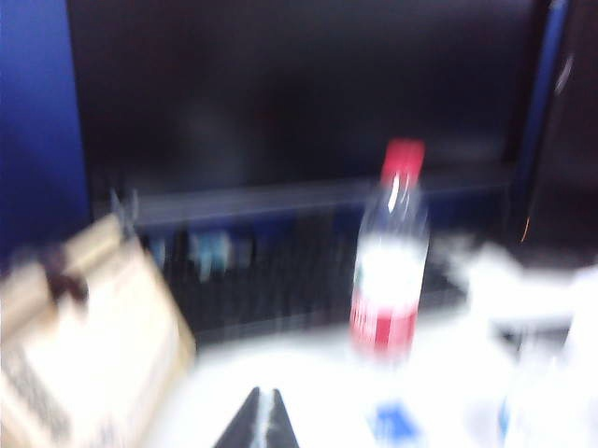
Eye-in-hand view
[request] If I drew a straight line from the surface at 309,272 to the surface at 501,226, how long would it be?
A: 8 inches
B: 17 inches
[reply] B
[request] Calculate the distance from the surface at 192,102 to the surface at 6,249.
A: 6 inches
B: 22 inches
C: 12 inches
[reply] C
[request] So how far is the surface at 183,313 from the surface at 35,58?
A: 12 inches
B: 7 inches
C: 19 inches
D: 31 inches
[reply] A
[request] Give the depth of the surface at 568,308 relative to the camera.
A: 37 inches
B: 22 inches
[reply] B
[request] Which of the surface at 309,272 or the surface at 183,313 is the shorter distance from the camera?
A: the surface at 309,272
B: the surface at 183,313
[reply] B
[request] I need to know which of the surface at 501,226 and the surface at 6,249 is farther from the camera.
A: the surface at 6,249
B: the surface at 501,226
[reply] B
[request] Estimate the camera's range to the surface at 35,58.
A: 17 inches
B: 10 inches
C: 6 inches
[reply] A
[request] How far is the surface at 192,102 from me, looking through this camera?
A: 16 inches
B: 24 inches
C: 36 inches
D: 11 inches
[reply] A
